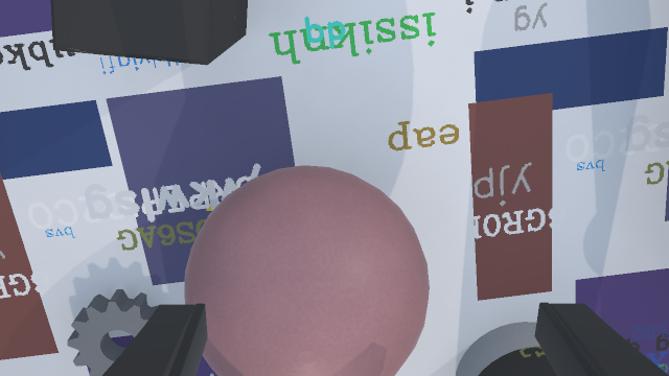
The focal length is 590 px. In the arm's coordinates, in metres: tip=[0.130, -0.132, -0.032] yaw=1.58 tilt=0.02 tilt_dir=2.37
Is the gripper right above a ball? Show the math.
Ball: pixel (308, 278)
Going straight down, the gripper lands at: (362, 261)
Offset right in the picture: about -0.013 m
Offset up in the picture: about -0.002 m
Picture right, in the arm's axes = (cos(yaw), sin(yaw)) = (cos(1.58), sin(1.58)) = (-0.009, 1.000)
Picture up, in the arm's axes = (-sin(yaw), cos(yaw)) = (-1.000, -0.009)
Move = offset right * picture right + offset up * picture up = -0.013 * (-0.009, 1.000) + (-0.002) * (-1.000, -0.009) = (0.002, -0.013) m
New position = tip + move = (0.130, -0.132) + (0.002, -0.013) = (0.132, -0.145) m
Length of the move = sqrt(0.002^2 + (-0.013)^2) = 0.013 m
Lined up (within 0.02 m)? 0.013 < 0.02, so yes
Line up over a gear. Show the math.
Gear: pixel (102, 322)
Going straight down, the gripper lands at: (362, 261)
Offset right in the picture: about -0.081 m
Offset up in the picture: about -0.045 m
Picture right, in the arm's axes = (cos(yaw), sin(yaw)) = (cos(1.58), sin(1.58)) = (-0.009, 1.000)
Picture up, in the arm's axes = (-sin(yaw), cos(yaw)) = (-1.000, -0.009)
Move = offset right * picture right + offset up * picture up = -0.081 * (-0.009, 1.000) + (-0.045) * (-1.000, -0.009) = (0.046, -0.081) m
New position = tip + move = (0.130, -0.132) + (0.046, -0.081) = (0.176, -0.213) m
Length of the move = sqrt(0.046^2 + (-0.081)^2) = 0.093 m
Lined up already (within 0.02 m)? 0.093 >= 0.02, so no
